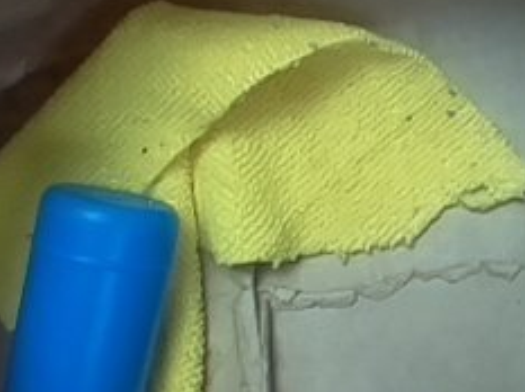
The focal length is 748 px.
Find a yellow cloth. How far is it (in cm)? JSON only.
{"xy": [265, 148], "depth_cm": 20.2}
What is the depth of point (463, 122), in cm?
20.7
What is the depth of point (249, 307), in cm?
20.7
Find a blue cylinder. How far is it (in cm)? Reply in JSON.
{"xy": [91, 300], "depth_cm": 17.7}
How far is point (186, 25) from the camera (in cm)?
18.6
